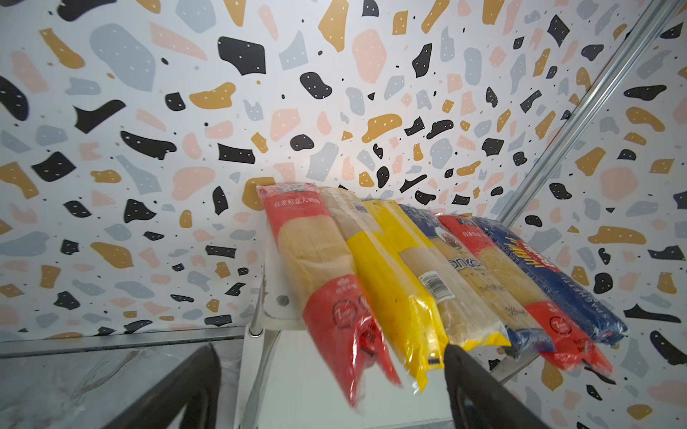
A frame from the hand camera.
Query: What translation, in centimeters, carries the fingertip point onto the dark-blue pack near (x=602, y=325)? Express it along the camera axes: x right, y down, z forward.
Result: 34.5, 6.9, 21.9
